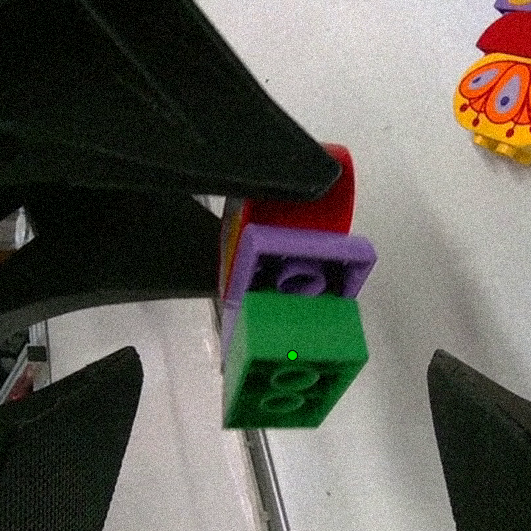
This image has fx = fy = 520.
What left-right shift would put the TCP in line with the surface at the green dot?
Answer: Right 0.3 centimetres
